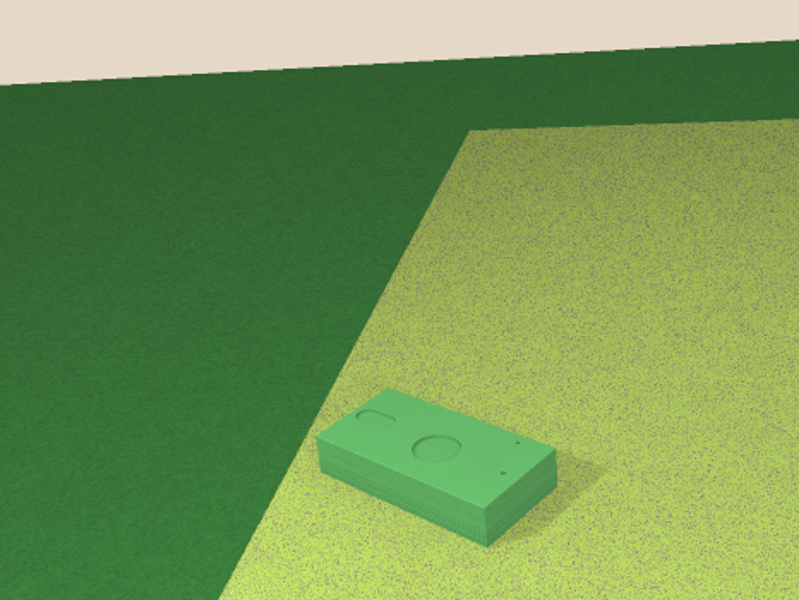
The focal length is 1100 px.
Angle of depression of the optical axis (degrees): 26 degrees
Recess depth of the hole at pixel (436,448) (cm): 0.4 centimeters
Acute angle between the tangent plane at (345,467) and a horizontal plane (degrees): 90 degrees
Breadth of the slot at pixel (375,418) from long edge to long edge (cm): 2.5 centimeters
